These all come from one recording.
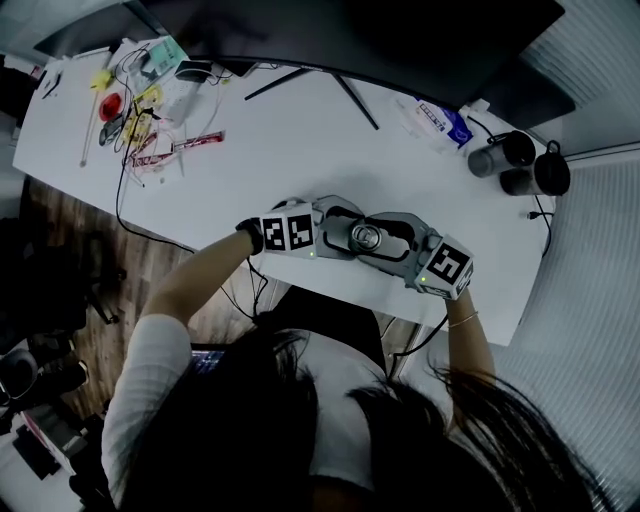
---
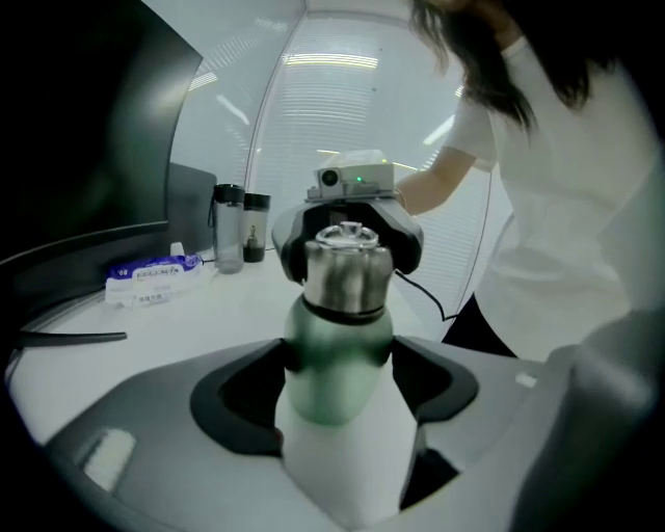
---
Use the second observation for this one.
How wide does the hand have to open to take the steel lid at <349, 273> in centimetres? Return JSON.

{"result_cm": 4.6}

